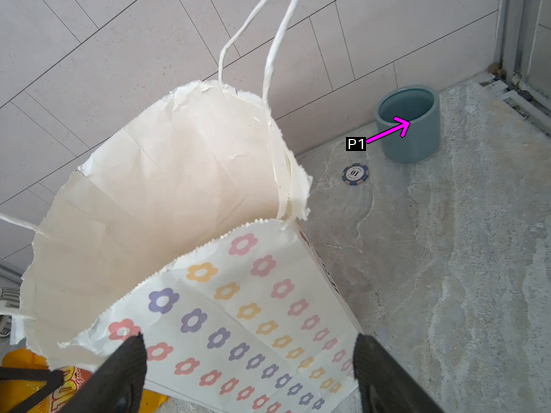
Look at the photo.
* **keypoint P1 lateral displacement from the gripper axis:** 207 mm to the right
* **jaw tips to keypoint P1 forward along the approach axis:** 290 mm
